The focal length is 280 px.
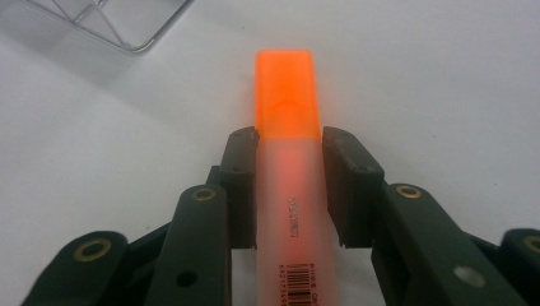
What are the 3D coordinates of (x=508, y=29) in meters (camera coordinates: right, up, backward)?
(0.118, 0.061, -0.136)

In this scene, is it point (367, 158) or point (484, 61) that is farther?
point (484, 61)

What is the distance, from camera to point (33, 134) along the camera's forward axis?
4.66 inches

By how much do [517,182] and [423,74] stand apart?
58mm

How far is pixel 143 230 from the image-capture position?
0.338 ft

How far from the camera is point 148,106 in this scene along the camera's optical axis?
123 millimetres

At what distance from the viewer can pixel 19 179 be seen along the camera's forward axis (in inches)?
4.37

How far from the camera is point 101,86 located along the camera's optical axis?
0.127 m

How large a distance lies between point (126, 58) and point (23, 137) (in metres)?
0.056

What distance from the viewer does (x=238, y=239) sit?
0.259 feet

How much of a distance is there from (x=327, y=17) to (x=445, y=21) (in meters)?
0.059

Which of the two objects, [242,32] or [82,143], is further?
[242,32]

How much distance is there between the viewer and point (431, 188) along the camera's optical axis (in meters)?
0.108

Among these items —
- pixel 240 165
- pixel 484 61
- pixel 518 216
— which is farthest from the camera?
pixel 484 61

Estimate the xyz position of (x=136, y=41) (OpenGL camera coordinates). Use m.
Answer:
(-0.064, 0.054, -0.133)

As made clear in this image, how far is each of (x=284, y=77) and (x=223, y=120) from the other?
3.5cm

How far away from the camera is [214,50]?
133mm
